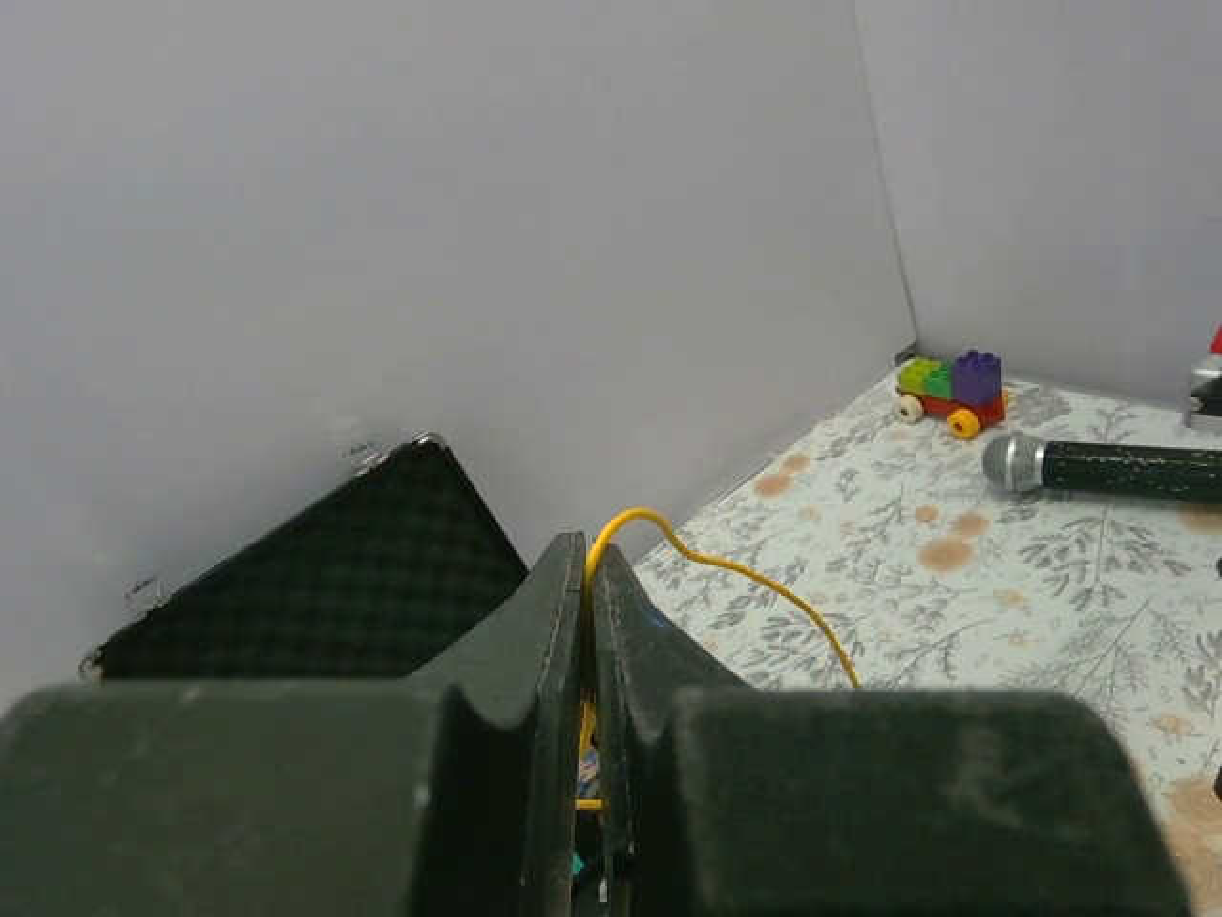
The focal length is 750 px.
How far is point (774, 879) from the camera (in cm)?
2.9
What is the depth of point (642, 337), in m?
0.712
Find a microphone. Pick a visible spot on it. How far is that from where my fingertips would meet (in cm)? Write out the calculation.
Where the fingertips would meet: pixel (589, 556), depth ≈ 14.9 cm
Microphone: pixel (1020, 463), depth ≈ 60.5 cm
Ahead = object depth - fingertip depth = 60.5 - 14.9 = 45.6 cm
Right of the fingertips ≈ 34.7 cm
Down from the fingertips ≈ -2.0 cm
Total distance = √(ahead² + right² + down²) = √(45.6² + 34.7² + (-2.0)²) = 57.3 cm
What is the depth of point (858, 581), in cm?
62.0
